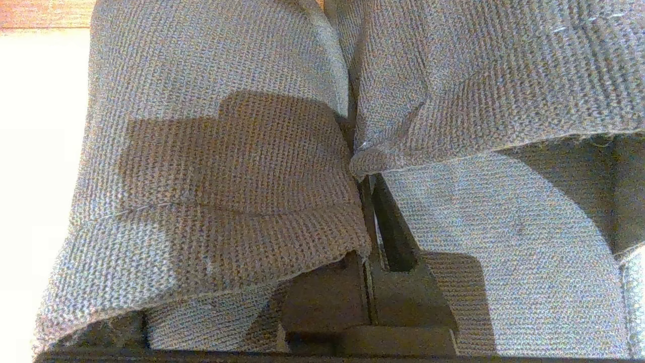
(1) Tell me the distance from the camera to the surface at (24, 100).
A) 0.68 metres B) 0.15 metres C) 0.32 metres
Solution: B
(2) what is distance of the surface at (32, 215) to the camera
A) 0.15 metres B) 0.09 metres C) 0.04 metres D) 0.06 metres
Solution: A
(3) How far off is the surface at (49, 186) from whoever took this picture?
A) 0.21 metres B) 0.15 metres
Solution: B
(4) Estimate the camera's range to the surface at (55, 96).
A) 0.15 metres B) 0.07 metres
Solution: A
(5) depth from camera for the surface at (28, 24)
A) 0.15 metres B) 0.08 metres C) 0.50 metres D) 0.27 metres
Solution: A
(6) If I drew a straight line from the surface at (24, 100) to the surface at (49, 186), how long would it be?
A) 0.02 metres B) 0.04 metres
Solution: B
(7) dist the surface at (55, 96) to the surface at (28, 24)?
A) 0.06 metres B) 0.03 metres
Solution: B
